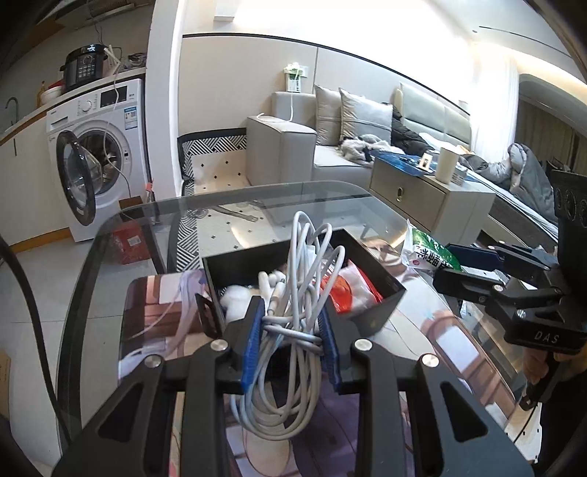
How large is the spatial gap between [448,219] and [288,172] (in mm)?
759

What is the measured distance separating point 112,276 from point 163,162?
943mm

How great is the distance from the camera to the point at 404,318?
26.1 centimetres

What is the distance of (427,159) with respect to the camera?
2.570ft

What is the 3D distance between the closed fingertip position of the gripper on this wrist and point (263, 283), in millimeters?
97

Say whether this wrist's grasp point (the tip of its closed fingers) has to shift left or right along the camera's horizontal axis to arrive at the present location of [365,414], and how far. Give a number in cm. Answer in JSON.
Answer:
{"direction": "right", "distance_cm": 2.1}

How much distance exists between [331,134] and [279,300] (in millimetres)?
1606

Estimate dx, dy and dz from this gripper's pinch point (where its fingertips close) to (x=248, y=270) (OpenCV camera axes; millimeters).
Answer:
(-49, -5, 120)

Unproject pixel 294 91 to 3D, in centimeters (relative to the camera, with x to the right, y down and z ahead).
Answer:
(1.3, -113.7, 141.0)

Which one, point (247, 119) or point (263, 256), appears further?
point (247, 119)

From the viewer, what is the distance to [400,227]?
1.499ft

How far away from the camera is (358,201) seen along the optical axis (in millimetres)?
564

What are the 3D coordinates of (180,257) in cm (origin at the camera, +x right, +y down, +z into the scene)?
(-17.8, 2.1, 32.8)

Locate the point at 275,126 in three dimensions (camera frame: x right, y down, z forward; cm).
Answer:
(-8.4, -60.2, 103.8)

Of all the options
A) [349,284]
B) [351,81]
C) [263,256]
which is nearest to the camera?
[349,284]

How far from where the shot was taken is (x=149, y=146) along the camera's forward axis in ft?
2.94

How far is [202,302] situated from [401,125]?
6.615 feet

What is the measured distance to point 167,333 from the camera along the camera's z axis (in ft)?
0.70

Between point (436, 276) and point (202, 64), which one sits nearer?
point (436, 276)

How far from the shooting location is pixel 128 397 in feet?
0.15

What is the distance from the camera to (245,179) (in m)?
1.73

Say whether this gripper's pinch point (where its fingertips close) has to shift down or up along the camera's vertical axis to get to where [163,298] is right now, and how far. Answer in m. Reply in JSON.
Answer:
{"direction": "down", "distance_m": 0.036}

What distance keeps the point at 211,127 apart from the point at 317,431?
1.75 m

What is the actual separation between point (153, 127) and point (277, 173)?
2.261 feet

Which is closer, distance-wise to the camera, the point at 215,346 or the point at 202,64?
the point at 215,346

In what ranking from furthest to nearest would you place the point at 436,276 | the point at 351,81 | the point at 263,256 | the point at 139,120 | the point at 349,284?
the point at 351,81 > the point at 139,120 > the point at 263,256 > the point at 349,284 > the point at 436,276

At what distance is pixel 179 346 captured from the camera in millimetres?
205
